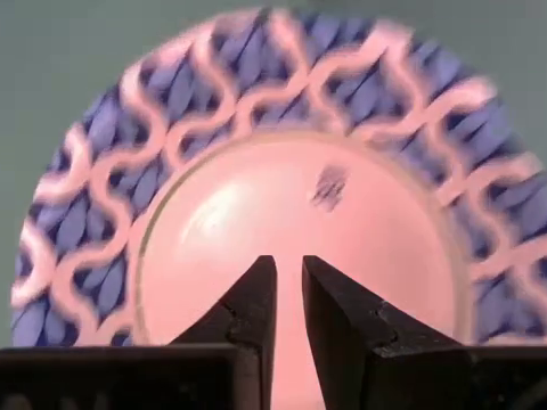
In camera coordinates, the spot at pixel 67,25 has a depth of 17.0 cm.
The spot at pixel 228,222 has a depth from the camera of 15.2 cm.
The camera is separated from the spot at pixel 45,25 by 17.0 cm.
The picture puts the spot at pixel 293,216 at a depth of 15.4 cm.
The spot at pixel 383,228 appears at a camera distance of 15.5 cm.
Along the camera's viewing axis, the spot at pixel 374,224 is 15.5 cm out.
